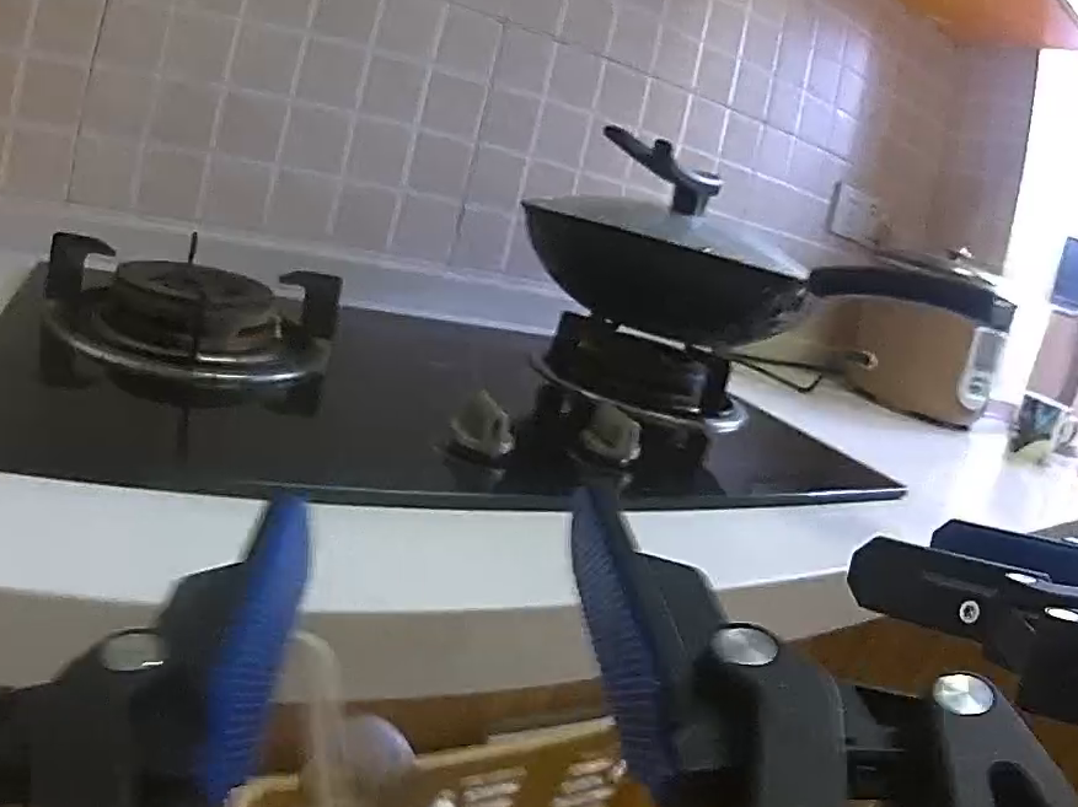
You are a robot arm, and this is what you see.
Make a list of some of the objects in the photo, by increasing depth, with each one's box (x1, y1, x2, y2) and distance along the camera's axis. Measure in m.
black wok: [522, 127, 981, 350]; 0.580 m
rice cooker: [846, 251, 1014, 429]; 0.933 m

